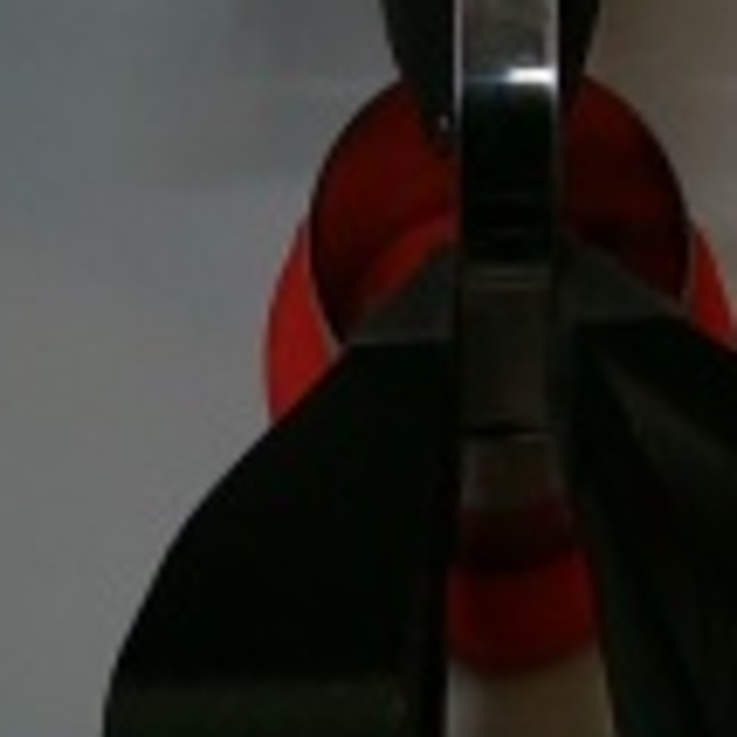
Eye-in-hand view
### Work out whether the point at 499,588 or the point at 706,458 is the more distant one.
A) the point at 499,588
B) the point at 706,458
A

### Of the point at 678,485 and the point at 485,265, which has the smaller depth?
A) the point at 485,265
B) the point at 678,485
B

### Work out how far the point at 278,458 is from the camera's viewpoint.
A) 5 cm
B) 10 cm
B

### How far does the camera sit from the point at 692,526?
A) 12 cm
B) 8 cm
B

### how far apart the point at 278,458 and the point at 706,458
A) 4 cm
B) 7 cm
A

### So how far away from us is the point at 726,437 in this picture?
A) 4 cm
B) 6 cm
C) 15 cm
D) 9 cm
D

